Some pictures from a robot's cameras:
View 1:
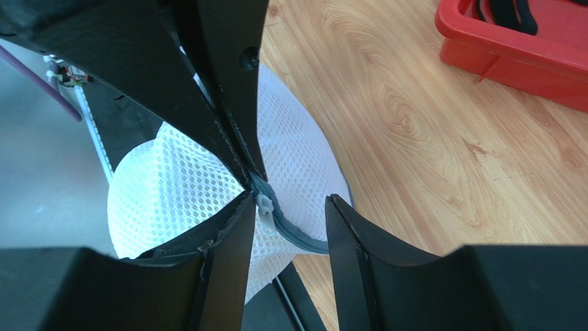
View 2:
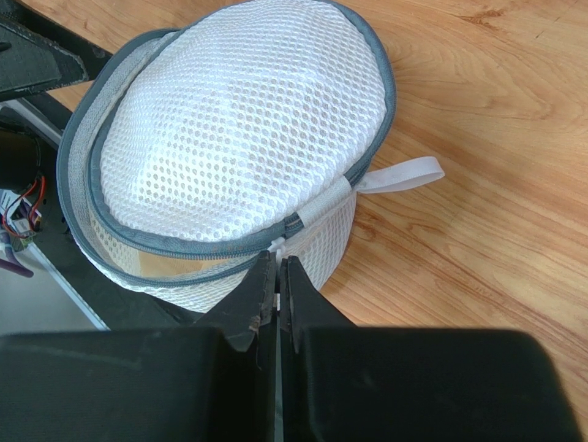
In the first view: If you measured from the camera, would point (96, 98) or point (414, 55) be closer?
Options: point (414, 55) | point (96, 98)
point (414, 55)

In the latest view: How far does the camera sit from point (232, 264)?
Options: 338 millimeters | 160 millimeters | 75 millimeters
160 millimeters

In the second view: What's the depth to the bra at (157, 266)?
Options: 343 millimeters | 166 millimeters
166 millimeters

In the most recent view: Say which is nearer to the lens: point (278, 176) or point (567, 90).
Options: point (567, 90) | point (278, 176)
point (278, 176)

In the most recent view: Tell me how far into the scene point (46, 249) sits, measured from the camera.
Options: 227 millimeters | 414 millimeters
414 millimeters

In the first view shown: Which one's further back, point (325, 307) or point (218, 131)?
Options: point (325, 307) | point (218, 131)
point (325, 307)

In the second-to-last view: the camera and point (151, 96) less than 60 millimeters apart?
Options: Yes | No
No

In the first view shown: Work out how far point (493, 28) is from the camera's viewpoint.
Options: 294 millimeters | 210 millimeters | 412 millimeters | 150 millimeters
210 millimeters

